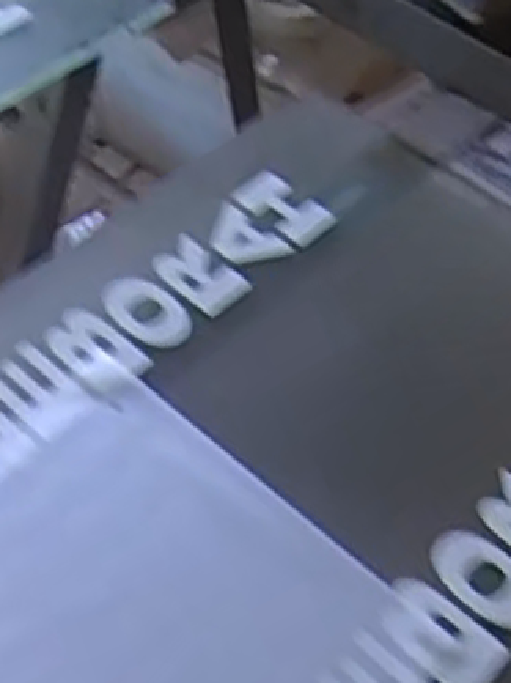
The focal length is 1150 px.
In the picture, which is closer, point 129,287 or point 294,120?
point 129,287

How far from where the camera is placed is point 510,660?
0.592m

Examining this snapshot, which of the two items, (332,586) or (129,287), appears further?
(129,287)

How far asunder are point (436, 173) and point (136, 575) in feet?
1.237

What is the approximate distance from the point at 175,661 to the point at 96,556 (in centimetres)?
6.8

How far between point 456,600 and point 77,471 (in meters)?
0.208

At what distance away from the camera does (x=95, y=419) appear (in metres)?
0.646

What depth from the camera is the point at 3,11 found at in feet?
2.862

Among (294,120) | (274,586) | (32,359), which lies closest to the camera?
(274,586)

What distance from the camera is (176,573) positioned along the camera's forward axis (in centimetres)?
59.8

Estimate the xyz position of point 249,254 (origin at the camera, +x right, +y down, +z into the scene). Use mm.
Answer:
(-4, -57, 747)

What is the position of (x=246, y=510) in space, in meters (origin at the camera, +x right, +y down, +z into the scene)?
(-0.006, 0.090, 0.627)

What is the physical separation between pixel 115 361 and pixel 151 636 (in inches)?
6.59

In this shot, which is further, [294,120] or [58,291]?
[294,120]

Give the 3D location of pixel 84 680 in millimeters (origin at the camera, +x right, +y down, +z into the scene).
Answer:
(-83, 162, 558)

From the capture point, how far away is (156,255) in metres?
0.723

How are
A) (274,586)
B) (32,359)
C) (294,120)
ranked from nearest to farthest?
(274,586), (32,359), (294,120)

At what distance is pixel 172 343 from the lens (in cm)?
69.5

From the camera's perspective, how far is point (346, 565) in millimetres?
611

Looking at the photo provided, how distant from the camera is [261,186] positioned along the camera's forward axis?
77.8cm

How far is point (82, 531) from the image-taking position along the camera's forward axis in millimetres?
606

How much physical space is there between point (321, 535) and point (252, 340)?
0.436ft
